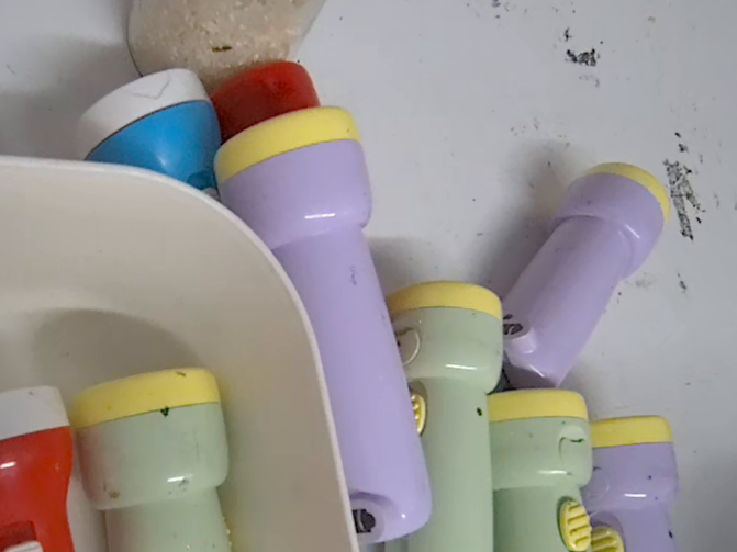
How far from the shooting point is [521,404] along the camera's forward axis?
288 mm

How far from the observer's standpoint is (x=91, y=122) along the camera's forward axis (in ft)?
0.750

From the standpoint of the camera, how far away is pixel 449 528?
0.256m

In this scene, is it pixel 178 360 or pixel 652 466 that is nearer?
pixel 178 360

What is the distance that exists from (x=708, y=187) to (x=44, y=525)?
0.439 meters

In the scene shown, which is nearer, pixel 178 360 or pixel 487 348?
pixel 178 360

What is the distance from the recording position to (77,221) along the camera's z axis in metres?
0.188

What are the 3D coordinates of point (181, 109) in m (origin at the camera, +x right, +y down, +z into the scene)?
(-0.060, -0.049, 0.234)

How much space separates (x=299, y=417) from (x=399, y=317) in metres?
0.090

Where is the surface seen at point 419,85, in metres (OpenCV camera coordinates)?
(0.019, -0.083, 0.379)

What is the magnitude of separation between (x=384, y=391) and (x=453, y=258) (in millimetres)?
140

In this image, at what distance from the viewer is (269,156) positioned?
0.217 metres

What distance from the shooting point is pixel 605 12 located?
1.636ft

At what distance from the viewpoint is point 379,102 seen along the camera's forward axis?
0.360 m

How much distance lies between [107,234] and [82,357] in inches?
1.93

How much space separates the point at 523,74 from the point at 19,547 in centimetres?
35.0

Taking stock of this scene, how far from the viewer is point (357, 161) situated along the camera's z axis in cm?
23.0

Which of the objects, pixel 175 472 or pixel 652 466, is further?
pixel 652 466

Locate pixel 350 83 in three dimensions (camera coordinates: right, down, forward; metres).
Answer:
(-0.012, -0.080, 0.354)

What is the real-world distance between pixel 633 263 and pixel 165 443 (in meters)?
0.247

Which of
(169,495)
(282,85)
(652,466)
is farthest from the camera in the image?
(652,466)

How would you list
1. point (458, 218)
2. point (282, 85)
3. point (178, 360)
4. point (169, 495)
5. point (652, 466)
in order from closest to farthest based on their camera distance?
point (169, 495) → point (178, 360) → point (282, 85) → point (652, 466) → point (458, 218)

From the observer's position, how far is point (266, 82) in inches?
10.34
